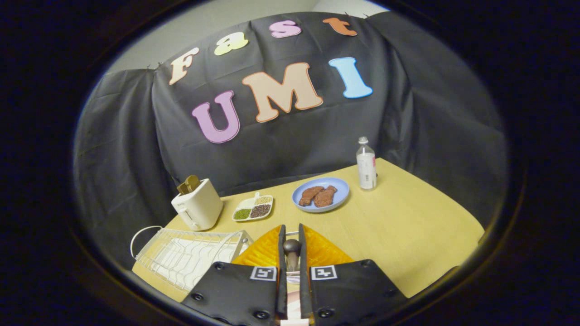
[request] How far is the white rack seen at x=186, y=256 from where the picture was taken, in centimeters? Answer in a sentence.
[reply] The white rack seen at x=186, y=256 lies at roughly 30.1 centimeters from the camera.
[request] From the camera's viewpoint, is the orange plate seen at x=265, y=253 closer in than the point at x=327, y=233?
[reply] yes
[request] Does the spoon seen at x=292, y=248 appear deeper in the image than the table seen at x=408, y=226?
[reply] no
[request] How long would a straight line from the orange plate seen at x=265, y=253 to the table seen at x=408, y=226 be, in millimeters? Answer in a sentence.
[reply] The actual distance between the orange plate seen at x=265, y=253 and the table seen at x=408, y=226 is close to 350 millimeters.
